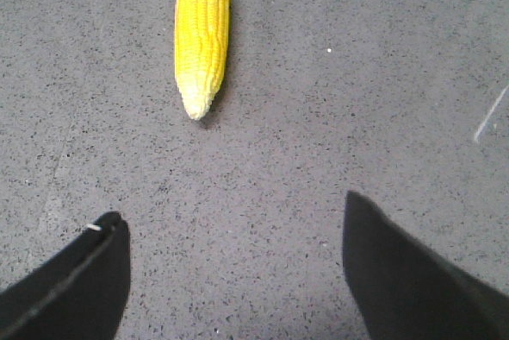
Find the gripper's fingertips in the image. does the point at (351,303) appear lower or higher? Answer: lower
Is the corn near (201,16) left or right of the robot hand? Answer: left
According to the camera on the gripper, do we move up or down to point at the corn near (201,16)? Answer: up
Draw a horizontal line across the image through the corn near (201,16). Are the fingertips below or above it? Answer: below
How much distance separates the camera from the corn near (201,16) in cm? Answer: 37.1
